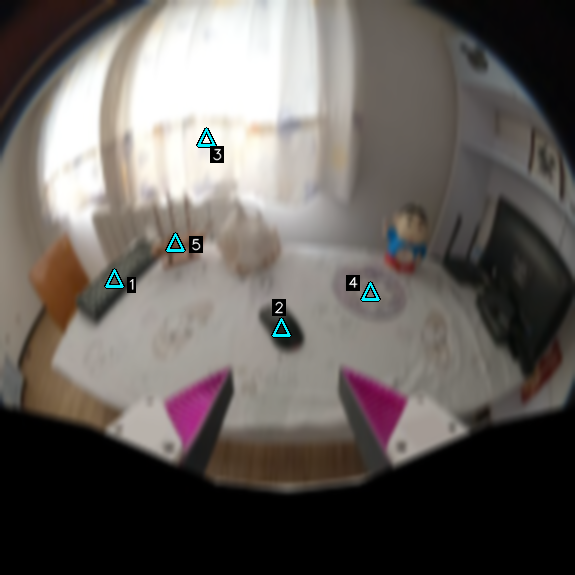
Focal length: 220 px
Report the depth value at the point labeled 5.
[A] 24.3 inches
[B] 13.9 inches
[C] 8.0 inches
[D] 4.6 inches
[A]
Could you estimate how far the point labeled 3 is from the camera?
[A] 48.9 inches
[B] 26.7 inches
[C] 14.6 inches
[B]
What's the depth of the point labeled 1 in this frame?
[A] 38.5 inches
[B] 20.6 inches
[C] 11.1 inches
[B]
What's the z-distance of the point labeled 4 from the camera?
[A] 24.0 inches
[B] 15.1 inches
[A]
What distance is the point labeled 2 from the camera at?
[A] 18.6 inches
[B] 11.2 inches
[A]
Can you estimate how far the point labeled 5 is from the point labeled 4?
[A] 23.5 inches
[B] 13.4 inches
[A]
